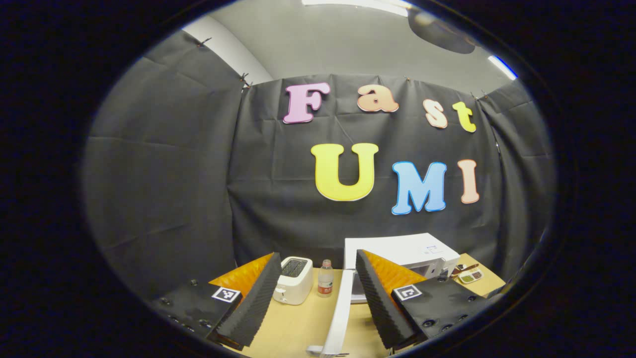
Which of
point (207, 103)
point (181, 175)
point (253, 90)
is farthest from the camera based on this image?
point (253, 90)

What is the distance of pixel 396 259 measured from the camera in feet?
1.407

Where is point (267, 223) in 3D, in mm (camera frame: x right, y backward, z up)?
(-272, -800, -254)

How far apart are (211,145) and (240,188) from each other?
327mm

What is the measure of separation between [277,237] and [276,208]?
188 millimetres

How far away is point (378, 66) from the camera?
1.607 metres

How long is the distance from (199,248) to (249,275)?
76.5cm

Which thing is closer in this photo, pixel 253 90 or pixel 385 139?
pixel 385 139

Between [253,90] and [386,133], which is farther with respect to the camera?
[253,90]

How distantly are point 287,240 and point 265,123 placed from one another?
786 millimetres

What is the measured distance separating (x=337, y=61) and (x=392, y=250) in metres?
2.579

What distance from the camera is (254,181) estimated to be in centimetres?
83.1

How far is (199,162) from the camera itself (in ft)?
2.094

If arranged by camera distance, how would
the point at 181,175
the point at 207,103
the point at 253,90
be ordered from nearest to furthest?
the point at 181,175 < the point at 207,103 < the point at 253,90

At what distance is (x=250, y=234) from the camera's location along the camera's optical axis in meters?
0.815

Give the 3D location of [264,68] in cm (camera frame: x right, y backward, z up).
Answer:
(-88.2, -187.3, 211.8)

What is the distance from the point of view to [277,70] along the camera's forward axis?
1.975 metres

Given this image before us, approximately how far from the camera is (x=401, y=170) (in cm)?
75.2

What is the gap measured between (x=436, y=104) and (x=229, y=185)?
150.0cm

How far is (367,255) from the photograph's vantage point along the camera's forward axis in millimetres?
135

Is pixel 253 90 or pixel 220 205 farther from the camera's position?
pixel 253 90

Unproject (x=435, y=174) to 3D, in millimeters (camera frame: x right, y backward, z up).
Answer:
(657, -718, 46)

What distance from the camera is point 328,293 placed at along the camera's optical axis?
49.8 centimetres
